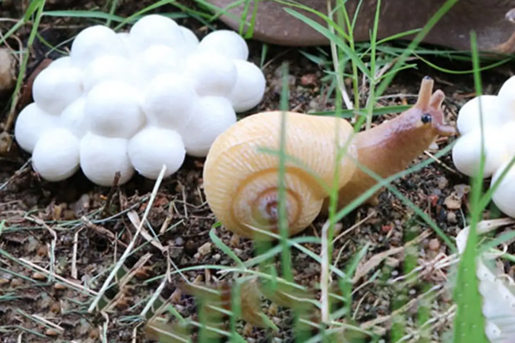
[INFO] the white egg cluster at (136, 101) depth from viewpoint: 22.6 cm
[INFO] measured depth of the yellow snail figurine at (311, 162): 20.5 cm
[INFO] the surface at (159, 144) depth (from camera): 22.4 cm
